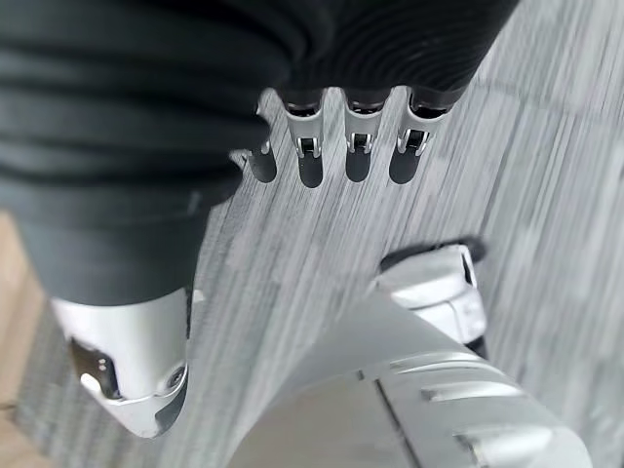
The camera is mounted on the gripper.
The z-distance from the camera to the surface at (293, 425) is 0.134 m.
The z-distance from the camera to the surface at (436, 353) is 0.169 m.
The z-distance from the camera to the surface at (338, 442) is 0.121 m.
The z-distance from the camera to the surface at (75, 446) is 0.644 m.
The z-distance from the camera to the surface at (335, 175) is 0.648 m.
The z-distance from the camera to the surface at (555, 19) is 0.643 m.
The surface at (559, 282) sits 0.578 m from the camera.
